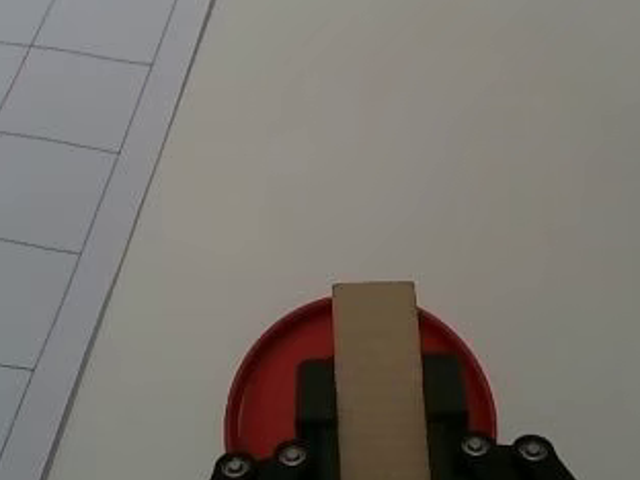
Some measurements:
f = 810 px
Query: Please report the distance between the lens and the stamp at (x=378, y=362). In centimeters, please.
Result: Depth: 17.0 cm.
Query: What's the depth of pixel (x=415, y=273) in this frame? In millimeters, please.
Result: Maybe 224 mm.
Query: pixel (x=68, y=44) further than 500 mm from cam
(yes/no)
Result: No.
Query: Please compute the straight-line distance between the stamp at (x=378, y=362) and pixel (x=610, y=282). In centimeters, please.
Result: Close to 8.9 cm.
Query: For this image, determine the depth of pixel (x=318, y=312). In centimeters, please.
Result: Depth: 21.1 cm.
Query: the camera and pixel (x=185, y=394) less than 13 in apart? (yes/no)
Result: Yes.
